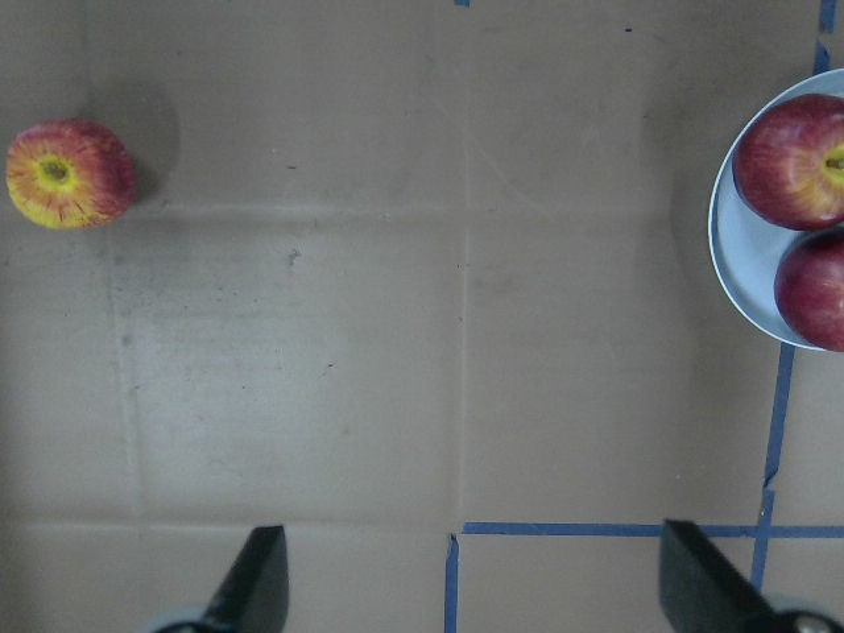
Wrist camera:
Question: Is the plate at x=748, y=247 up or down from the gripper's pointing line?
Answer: Move up.

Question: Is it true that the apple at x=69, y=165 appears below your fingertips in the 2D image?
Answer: No.

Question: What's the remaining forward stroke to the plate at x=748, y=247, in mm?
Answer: Roughly 261 millimetres.

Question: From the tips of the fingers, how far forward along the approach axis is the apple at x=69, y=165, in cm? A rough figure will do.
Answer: 21 centimetres more.

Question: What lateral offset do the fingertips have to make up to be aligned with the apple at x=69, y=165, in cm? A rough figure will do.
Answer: Should be 22 centimetres left.

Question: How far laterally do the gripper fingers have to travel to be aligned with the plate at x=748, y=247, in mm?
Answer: Just about 207 millimetres right.

